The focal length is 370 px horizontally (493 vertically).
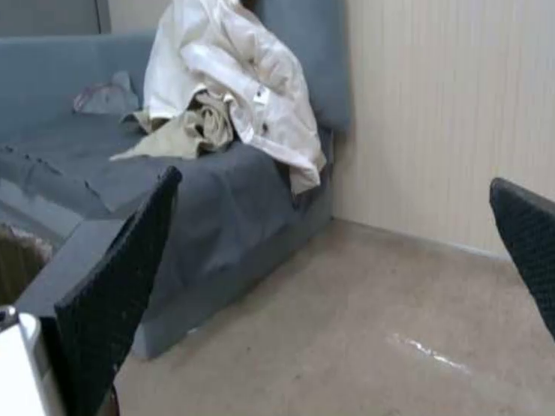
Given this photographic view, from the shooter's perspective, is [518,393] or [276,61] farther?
[276,61]

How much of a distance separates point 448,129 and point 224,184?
0.63m

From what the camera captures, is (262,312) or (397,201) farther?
(397,201)

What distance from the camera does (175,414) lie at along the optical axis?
69.2cm

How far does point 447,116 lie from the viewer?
3.235 ft

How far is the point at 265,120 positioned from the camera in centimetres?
95.4

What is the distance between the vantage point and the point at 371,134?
1142mm

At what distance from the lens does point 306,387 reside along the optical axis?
27.59 inches

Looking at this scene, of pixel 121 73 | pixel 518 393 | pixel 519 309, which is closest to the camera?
pixel 518 393

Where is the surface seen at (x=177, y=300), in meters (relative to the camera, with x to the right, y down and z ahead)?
(-0.210, 0.148, 0.803)

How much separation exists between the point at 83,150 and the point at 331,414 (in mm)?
836

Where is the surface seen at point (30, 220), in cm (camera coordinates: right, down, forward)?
(-67.0, 2.5, 105.4)

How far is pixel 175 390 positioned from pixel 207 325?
0.16m

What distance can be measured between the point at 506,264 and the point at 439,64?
453mm

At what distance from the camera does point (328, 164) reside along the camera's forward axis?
1200 mm

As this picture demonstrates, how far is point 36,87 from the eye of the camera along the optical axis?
5.263 ft

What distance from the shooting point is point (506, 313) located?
0.79 metres

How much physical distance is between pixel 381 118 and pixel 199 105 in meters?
0.54

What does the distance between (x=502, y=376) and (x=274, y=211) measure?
1.861 ft

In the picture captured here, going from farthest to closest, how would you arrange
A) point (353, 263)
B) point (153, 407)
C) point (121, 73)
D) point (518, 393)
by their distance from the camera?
1. point (121, 73)
2. point (353, 263)
3. point (153, 407)
4. point (518, 393)

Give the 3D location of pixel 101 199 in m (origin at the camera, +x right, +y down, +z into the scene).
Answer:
(-0.334, -0.012, 0.731)

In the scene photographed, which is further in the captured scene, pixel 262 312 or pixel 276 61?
pixel 276 61

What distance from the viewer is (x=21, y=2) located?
1666 mm
